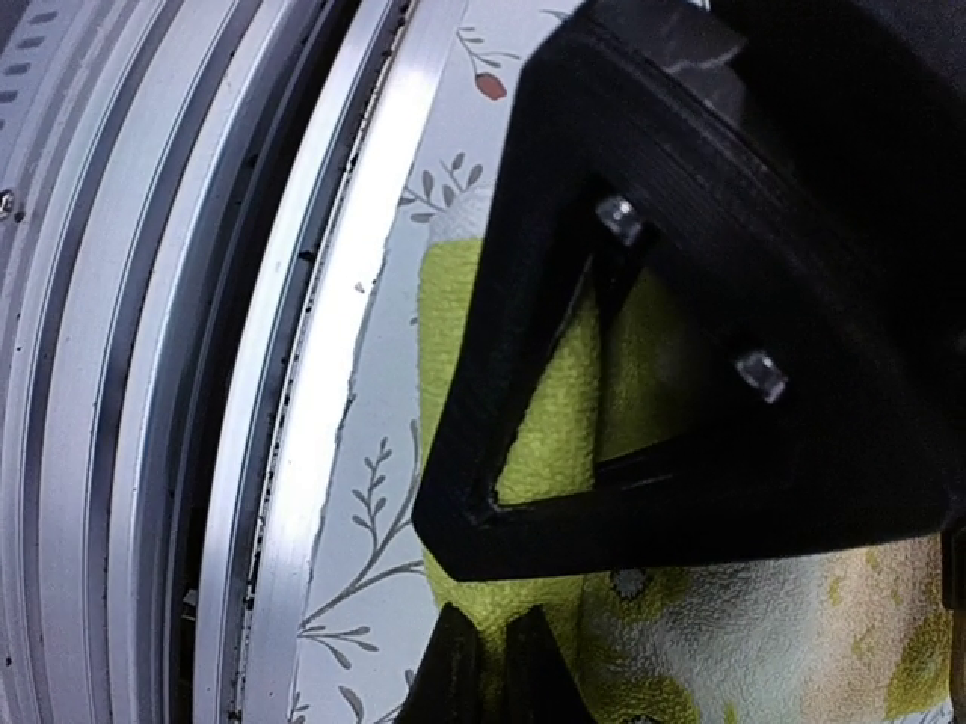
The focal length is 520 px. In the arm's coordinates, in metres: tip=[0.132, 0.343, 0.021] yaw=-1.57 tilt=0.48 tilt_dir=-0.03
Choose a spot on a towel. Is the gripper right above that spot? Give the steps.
Towel: pixel (833, 637)
Where the gripper would land: (492, 621)
Offset right in the image ≈ 0.088 m
Offset up in the image ≈ -0.022 m
Image right, in the arm's axes = (cos(yaw), sin(yaw)) = (cos(-1.57), sin(-1.57)) = (0.001, -1.000)
Image up, in the arm's axes = (-sin(yaw), cos(yaw)) = (1.000, 0.001)
Move = offset right · image right + offset up · image up = 0.088 · (0.001, -1.000) + (-0.022) · (1.000, 0.001) = (-0.022, -0.088) m
Goal = tip + move = (0.132, 0.343) + (-0.022, -0.088) = (0.110, 0.255) m
Length of the move = √((-0.022)² + (-0.088)²) = 0.091 m
Lined up (within 0.02 m)? 0.091 ≥ 0.02, so no
